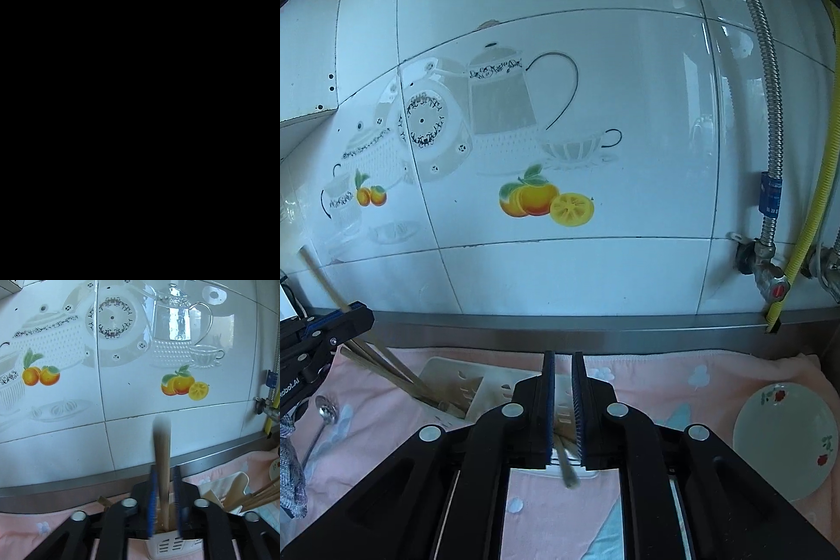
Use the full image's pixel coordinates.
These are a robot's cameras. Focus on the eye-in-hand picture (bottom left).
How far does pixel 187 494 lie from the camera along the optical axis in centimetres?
8.2

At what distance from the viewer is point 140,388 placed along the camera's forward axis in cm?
26.3

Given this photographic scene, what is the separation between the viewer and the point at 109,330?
212mm

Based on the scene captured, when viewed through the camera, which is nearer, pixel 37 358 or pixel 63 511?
pixel 37 358

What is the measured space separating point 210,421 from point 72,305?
33.6 cm

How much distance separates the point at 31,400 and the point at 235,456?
461 mm

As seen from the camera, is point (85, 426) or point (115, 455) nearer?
point (85, 426)

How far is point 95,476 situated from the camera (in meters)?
0.305

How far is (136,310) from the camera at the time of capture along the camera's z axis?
0.207m

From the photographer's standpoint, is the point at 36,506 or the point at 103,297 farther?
the point at 36,506

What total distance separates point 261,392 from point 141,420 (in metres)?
0.318

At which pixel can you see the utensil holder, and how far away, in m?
(174, 546), 0.200 m

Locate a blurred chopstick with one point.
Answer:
(162, 467)

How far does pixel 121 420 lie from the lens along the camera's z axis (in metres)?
0.279

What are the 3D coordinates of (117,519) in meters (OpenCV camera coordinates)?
(-0.011, 0.044, 0.064)

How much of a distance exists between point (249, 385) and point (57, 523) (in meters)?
0.540

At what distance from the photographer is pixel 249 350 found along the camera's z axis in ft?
0.916

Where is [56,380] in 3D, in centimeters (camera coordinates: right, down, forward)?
(-12.8, -5.9, 22.2)

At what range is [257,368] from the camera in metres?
0.304

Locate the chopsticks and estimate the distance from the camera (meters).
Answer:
(273, 492), 0.171 meters
